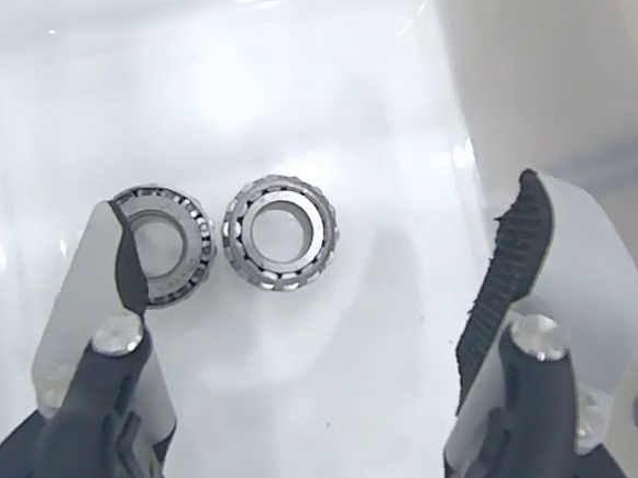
Looking at the picture, what's the actual width of the steel roller bearing seen at [277, 228]? A rough figure will do. -> ~4 centimetres
Estimate how far from the lens the steel roller bearing seen at [277, 228] is. A rough figure will do. -> ~18 centimetres
